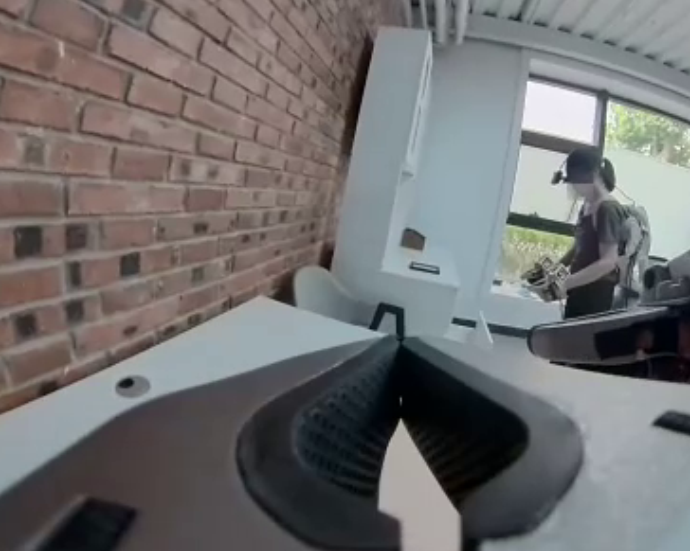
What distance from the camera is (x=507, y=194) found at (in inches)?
86.86

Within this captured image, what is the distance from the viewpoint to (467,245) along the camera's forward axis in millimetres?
2425

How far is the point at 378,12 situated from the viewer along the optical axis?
1082mm

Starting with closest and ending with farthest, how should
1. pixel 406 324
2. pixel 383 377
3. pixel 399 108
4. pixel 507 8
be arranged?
pixel 383 377 → pixel 399 108 → pixel 406 324 → pixel 507 8

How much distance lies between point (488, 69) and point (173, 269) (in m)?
2.809

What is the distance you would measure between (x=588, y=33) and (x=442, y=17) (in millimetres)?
1526

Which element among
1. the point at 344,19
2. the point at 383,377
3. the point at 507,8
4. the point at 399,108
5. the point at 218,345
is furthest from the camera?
the point at 507,8

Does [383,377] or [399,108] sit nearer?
[383,377]

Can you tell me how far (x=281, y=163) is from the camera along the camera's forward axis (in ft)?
2.764

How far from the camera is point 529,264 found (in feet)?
8.414

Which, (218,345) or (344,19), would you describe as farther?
(344,19)

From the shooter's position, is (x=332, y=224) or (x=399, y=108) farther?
(x=332, y=224)

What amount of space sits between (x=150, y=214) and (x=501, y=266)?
2.891 metres

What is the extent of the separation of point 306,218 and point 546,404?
1.116m

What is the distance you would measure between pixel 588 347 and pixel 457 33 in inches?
100.41

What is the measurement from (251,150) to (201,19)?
341 millimetres

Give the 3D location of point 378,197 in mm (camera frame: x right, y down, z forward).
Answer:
(143, -340, 1221)

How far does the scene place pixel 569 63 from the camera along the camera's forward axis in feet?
5.424

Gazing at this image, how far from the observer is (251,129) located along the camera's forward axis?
0.658m

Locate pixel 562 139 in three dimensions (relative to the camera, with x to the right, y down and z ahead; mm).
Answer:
(2169, -1278, 2119)

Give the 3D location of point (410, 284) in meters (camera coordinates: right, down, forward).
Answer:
(0.290, 0.048, 1.277)

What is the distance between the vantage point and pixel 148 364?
51.4 centimetres

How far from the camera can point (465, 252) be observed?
2447mm
